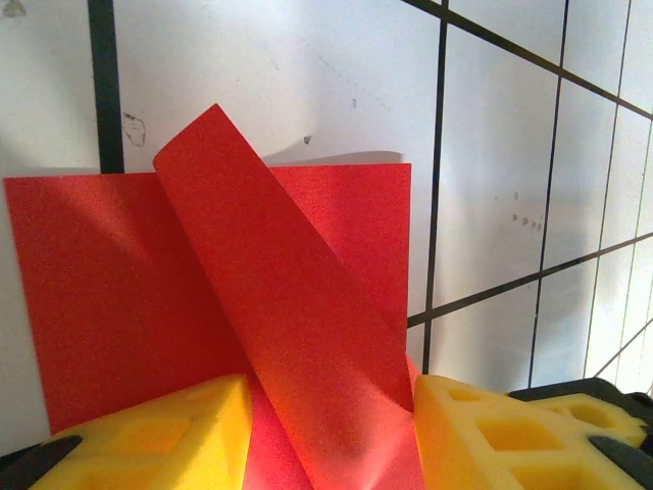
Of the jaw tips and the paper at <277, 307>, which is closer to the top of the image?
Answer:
the paper at <277, 307>
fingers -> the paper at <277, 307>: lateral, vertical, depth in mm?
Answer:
11 to the left, 27 up, 4 back
